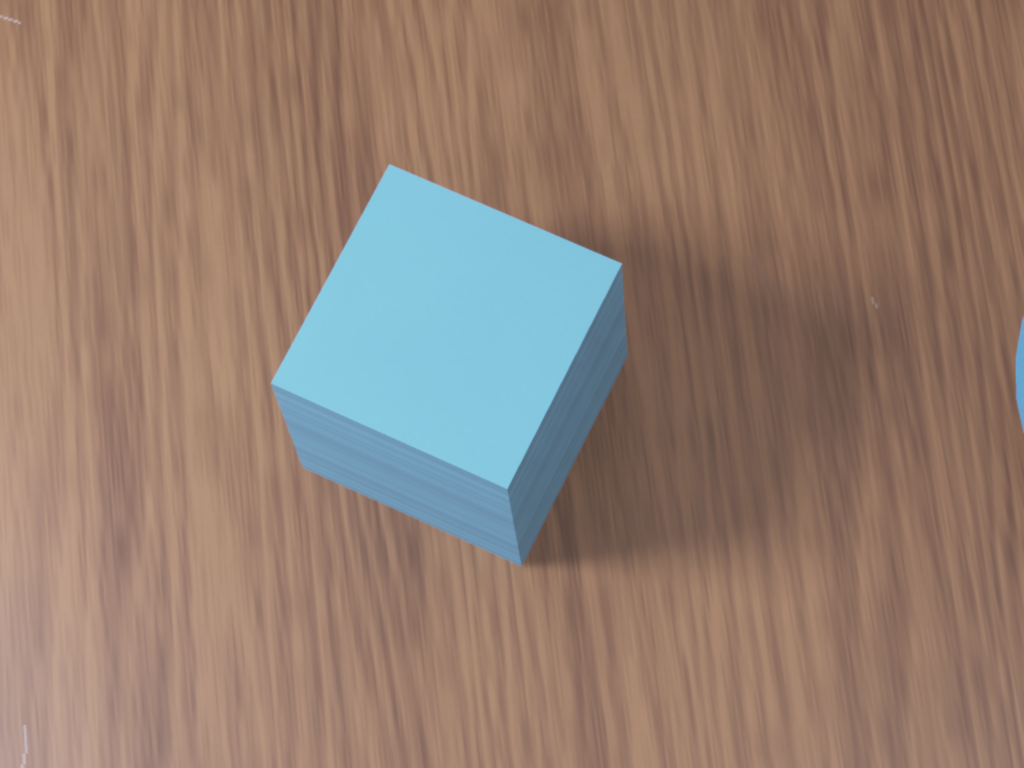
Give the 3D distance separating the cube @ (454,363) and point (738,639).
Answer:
84 millimeters
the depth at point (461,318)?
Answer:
588 millimeters
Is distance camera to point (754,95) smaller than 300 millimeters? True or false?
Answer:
false
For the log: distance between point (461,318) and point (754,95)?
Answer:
104 millimeters
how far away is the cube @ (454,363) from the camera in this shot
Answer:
585 millimeters
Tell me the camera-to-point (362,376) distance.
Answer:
585 millimeters
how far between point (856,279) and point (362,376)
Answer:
116 millimeters
